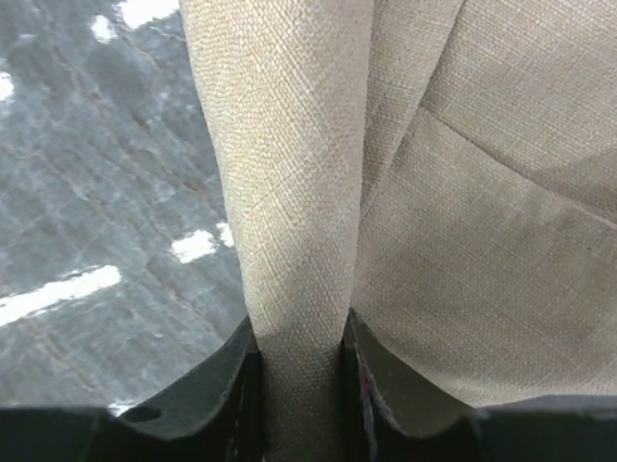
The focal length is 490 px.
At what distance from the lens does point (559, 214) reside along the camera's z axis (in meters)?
0.135

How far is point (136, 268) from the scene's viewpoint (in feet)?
0.556

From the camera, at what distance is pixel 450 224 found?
139 mm

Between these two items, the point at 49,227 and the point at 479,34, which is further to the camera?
the point at 49,227

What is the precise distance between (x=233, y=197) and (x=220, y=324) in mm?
74

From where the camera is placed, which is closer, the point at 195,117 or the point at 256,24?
the point at 256,24

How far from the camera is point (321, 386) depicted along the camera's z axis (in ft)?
0.365

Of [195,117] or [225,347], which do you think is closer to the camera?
[225,347]

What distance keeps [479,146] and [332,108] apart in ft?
0.166

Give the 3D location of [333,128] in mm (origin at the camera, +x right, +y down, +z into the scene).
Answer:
(5, -22, 106)

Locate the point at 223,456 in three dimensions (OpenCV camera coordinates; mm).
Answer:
(-12, 30, 65)

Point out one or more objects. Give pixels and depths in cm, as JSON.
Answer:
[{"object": "napkin", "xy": [514, 139], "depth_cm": 13.2}]

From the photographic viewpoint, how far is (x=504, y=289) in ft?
0.461

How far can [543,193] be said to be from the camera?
134 mm

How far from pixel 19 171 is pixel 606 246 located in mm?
183

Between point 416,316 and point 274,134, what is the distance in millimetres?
75

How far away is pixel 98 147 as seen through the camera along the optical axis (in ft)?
0.510

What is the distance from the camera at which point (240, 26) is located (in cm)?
10.1
